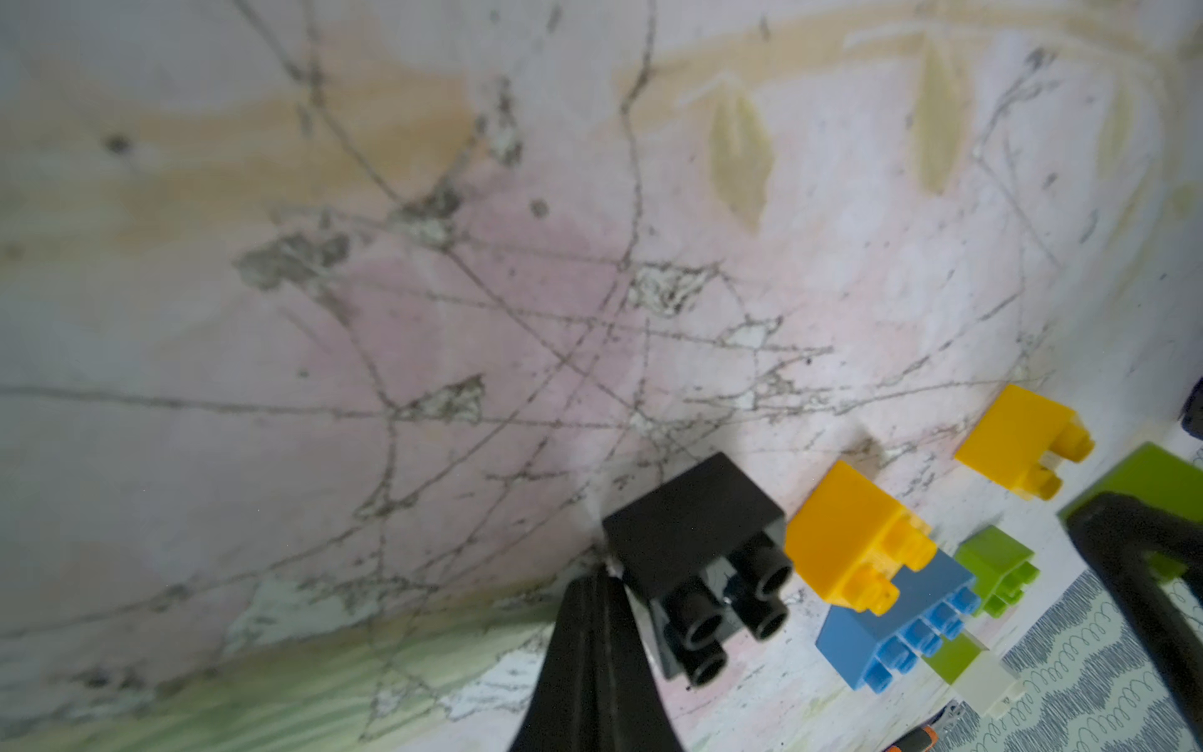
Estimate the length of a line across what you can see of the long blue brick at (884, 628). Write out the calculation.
True size ≈ 7.0 cm
Edges: (832, 666), (967, 570)
Apparent size = sqrt((967 - 832)^2 + (666 - 570)^2) = 166 px
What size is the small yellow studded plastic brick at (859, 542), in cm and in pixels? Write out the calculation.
True size ≈ 3.1 cm
Edges: (819, 595), (893, 498)
Apparent size = sqrt((893 - 819)^2 + (595 - 498)^2) = 122 px
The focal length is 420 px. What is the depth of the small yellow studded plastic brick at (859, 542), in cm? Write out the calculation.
Distance from the camera = focal length * true size / apparent size = 420 * 3.1 / 122 = 10.7 cm
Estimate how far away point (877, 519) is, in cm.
10.8
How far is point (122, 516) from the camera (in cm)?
5.0
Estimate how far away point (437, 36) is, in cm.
4.4
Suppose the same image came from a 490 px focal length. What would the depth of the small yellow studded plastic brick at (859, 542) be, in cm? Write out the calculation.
Distance from the camera = focal length * true size / apparent size = 490 * 3.1 / 122 = 12.5 cm
